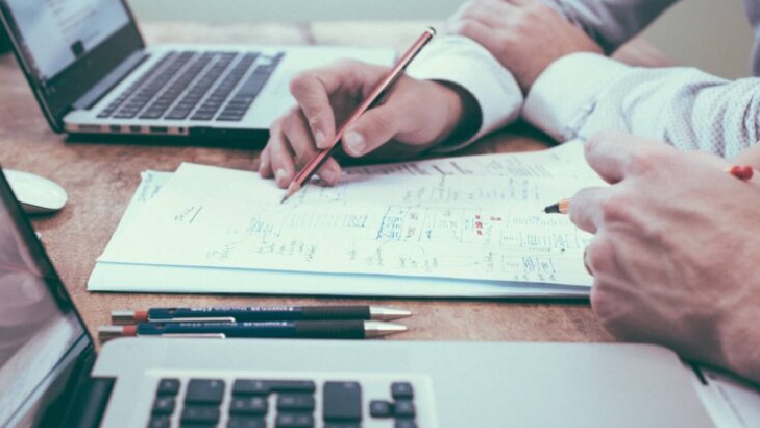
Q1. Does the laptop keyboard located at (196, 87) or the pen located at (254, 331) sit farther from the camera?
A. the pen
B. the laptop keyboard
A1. B

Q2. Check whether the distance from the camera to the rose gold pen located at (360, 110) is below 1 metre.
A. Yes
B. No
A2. A

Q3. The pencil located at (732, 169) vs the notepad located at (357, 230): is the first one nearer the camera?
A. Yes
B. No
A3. A

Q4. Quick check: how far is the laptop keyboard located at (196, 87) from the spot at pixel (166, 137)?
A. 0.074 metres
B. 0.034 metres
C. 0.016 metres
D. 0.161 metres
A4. A

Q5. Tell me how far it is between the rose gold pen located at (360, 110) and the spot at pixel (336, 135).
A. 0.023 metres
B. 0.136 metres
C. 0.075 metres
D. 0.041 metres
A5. A

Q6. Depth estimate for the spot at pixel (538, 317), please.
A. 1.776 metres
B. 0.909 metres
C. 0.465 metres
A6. C

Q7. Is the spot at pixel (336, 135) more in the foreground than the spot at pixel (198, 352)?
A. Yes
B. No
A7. B

